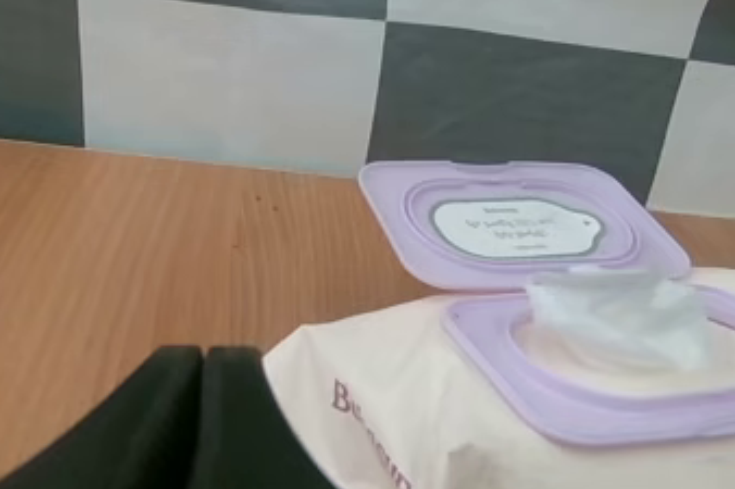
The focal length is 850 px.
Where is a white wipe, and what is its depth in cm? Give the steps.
Location: (607, 316)
Edges: (616, 367), (620, 271)
Apparent span = sqrt((620 - 616)^2 + (367 - 271)^2) = 96 px
Real span: about 2.5 cm
Distance = focal length * real span / apparent span = 850 * 2.5 / 96 = 22.1 cm
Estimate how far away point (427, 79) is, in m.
0.435
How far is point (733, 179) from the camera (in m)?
0.449
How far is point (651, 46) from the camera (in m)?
0.418
